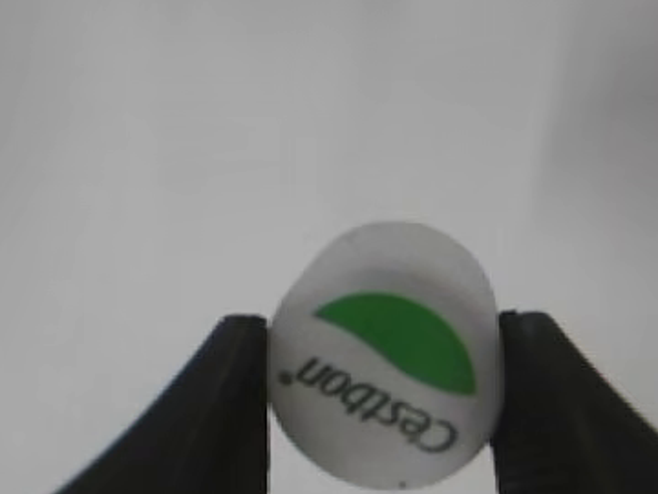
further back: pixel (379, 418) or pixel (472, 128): pixel (472, 128)
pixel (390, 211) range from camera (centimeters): 17
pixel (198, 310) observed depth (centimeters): 19
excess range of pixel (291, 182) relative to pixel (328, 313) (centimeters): 7
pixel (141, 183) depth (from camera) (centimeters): 18
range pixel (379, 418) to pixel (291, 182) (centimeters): 8
